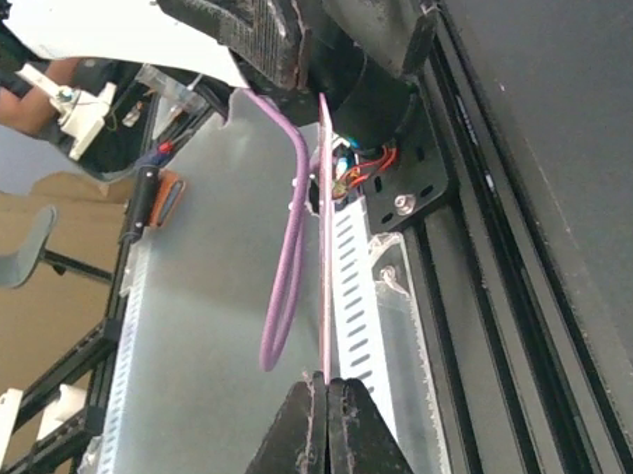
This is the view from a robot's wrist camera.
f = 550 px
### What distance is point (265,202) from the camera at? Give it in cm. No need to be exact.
Maybe 56 centimetres.

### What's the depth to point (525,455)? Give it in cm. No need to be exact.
Estimated at 26 centimetres.

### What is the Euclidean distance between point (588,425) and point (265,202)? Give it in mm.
approx 378 millimetres

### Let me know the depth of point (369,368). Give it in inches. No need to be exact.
Approximately 14 inches.

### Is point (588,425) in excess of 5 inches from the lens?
Yes

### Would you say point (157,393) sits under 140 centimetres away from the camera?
Yes

